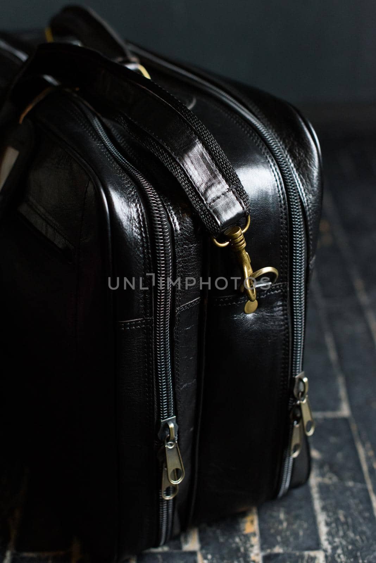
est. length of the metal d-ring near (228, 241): 0.036 metres
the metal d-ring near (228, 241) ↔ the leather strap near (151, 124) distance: 0.130 metres
